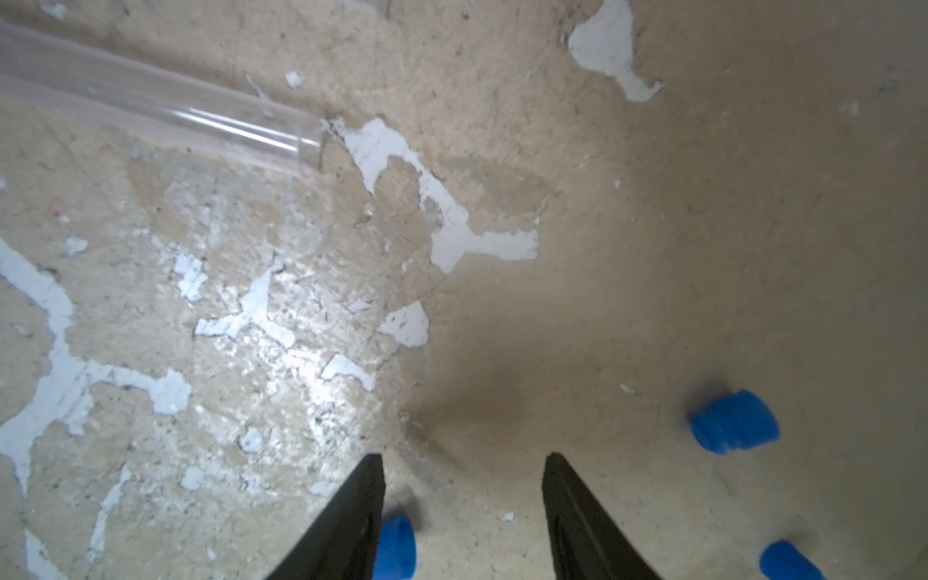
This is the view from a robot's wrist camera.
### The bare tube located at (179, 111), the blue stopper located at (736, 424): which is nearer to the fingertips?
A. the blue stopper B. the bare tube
A

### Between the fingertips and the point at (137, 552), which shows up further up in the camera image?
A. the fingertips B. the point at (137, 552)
A

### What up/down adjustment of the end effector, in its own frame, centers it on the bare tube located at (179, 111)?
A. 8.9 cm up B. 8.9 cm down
A

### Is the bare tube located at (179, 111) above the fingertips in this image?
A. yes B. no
A

